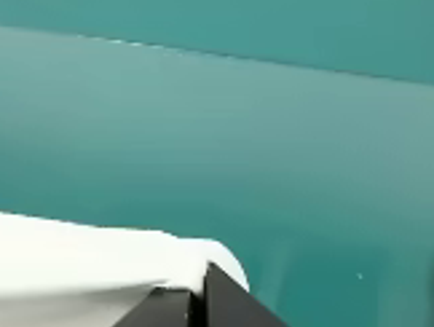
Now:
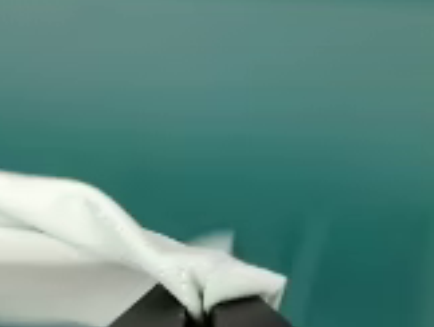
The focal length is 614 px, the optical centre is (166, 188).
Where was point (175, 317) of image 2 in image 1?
on the gripper
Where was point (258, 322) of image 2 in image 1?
on the gripper
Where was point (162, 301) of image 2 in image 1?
on the gripper
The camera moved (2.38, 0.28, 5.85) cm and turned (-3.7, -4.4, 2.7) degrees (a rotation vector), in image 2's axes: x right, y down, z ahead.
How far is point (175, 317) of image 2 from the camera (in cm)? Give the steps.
Match in image 1: it moves with the camera, so can't triangulate
Depth ≈ 13.0 cm
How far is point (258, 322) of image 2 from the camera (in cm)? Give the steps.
Match in image 1: it moves with the camera, so can't triangulate
Depth ≈ 12.6 cm
